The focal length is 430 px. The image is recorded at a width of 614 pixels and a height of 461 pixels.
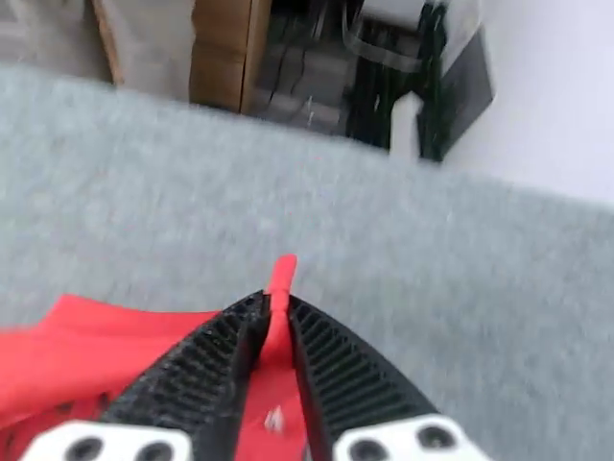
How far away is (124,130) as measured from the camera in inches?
15.36

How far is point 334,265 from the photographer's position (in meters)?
0.35

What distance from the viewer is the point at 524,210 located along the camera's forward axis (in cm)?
37.5

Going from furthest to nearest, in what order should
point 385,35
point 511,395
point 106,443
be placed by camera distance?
point 385,35, point 511,395, point 106,443

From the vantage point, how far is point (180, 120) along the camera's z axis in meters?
0.40

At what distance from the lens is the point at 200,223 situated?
14.10 inches

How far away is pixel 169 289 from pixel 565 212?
337 mm

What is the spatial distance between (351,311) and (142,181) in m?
0.21

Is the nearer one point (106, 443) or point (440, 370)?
point (106, 443)

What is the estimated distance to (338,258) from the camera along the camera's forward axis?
351mm

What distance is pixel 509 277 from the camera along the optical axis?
35.1 cm

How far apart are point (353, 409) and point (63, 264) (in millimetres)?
321

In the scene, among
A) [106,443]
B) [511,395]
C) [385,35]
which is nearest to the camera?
[106,443]

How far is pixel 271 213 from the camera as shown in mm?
364

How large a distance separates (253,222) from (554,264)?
0.25m

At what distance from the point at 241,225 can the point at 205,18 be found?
924mm

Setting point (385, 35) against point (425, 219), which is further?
point (385, 35)

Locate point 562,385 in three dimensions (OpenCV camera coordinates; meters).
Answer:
(0.192, 0.117, 0.319)

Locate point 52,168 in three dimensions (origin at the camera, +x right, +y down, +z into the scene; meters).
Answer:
(-0.211, -0.049, 0.372)

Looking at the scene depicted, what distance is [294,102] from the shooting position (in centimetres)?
143.8

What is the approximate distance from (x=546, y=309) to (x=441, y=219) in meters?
0.10

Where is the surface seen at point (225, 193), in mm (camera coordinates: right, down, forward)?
(-64, -28, 370)
